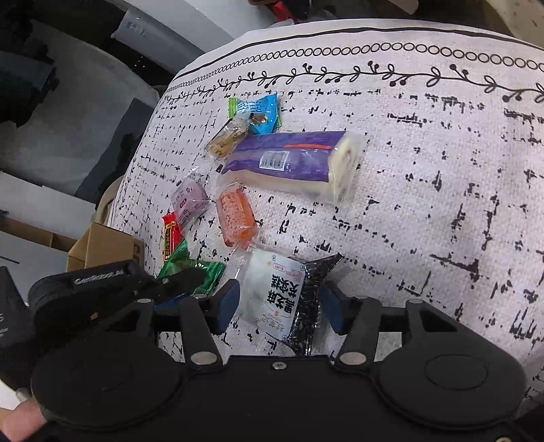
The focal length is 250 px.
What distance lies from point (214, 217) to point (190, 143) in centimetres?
14.5

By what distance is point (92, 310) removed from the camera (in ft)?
0.37

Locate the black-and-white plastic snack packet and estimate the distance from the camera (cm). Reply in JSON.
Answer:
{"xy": [289, 303], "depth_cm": 13.5}

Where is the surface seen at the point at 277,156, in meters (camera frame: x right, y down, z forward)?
(-0.001, -0.046, 0.171)

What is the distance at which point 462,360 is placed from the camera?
4.5 cm

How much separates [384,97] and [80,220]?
203.0 centimetres

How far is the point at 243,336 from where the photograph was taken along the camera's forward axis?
18.2 centimetres

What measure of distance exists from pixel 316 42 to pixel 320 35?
0.01 metres

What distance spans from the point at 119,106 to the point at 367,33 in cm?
196.0

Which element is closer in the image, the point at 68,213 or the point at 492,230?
the point at 492,230

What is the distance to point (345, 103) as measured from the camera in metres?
0.18

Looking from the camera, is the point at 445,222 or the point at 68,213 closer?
the point at 445,222

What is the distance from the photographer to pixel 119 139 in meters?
1.54

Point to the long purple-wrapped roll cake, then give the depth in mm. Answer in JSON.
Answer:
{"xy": [292, 163], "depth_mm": 162}

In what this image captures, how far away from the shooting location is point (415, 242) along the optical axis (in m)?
0.13

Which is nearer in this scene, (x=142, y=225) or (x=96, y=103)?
(x=142, y=225)

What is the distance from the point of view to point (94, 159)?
1.49m

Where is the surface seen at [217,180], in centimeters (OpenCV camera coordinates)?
(-6.3, -4.4, 25.0)

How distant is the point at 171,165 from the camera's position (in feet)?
1.10
